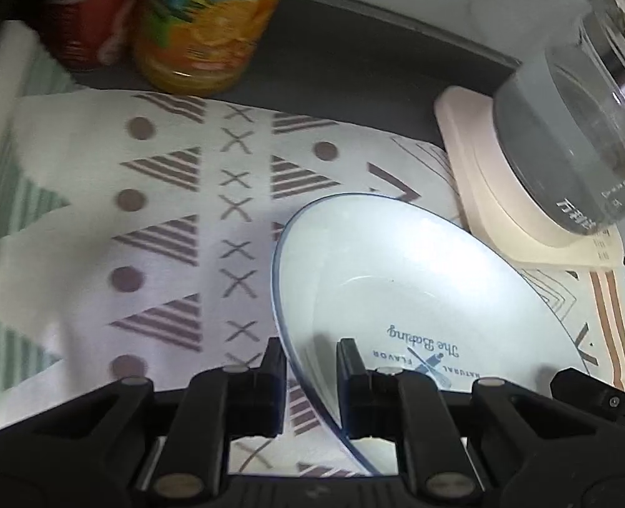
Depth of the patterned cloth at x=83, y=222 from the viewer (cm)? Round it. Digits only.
22
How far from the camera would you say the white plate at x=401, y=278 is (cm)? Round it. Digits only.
20
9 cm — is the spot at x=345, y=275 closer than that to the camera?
No.
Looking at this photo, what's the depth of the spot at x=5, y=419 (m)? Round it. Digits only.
0.17
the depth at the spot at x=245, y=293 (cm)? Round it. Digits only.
25
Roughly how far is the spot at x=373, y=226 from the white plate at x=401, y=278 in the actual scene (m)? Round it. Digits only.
0.03
